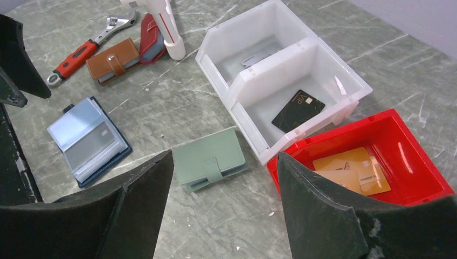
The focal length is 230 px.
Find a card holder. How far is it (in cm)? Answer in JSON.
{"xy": [116, 60], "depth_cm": 47.0}
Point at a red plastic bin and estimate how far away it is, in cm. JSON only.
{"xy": [380, 133], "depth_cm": 33.6}
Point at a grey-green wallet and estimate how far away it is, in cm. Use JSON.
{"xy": [210, 159], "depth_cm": 35.6}
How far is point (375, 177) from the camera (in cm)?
34.3
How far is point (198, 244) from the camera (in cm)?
33.9
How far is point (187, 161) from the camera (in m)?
0.362
